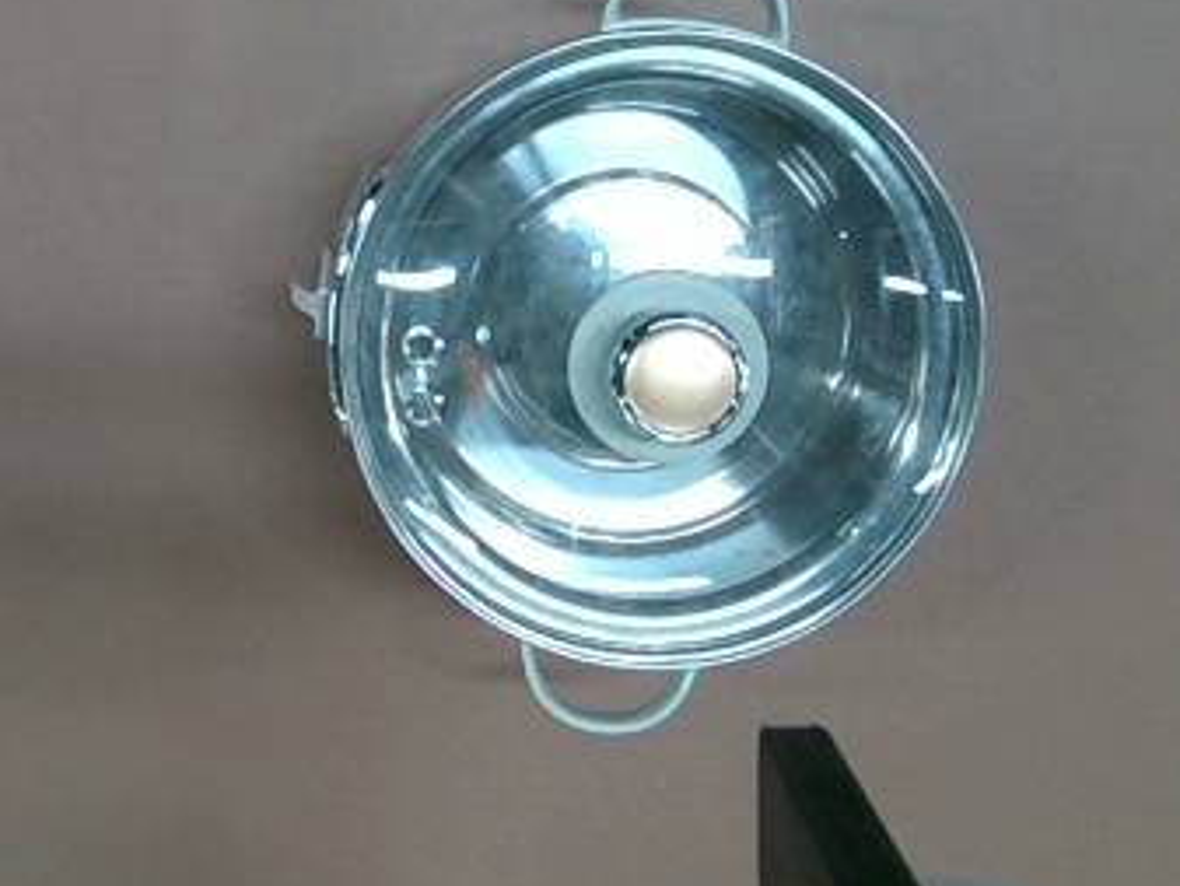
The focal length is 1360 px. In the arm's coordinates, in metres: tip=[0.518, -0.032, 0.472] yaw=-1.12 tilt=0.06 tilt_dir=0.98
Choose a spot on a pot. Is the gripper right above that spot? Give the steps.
Pot: pixel (653, 334)
Spot straight below the gripper: (444, 347)
Error right in the image: about 0.071 m
Error up in the image: about 0.017 m
Image right, in the arm's axes = (cos(yaw), sin(yaw)) = (cos(-1.12), sin(-1.12)) = (0.436, -0.900)
Image up, in the arm's axes = (-sin(yaw), cos(yaw)) = (0.900, 0.436)
Move = error right * image right + error up * image up = 0.071 * (0.436, -0.900) + 0.017 * (0.900, 0.436) = (0.046, -0.056) m
Target = tip + move = (0.518, -0.032) + (0.046, -0.056) = (0.564, -0.088) m
Distance to move = sqrt(0.046^2 + (-0.056)^2) = 0.072 m
Lined up (within 0.02 m)? 0.072 >= 0.02, so no
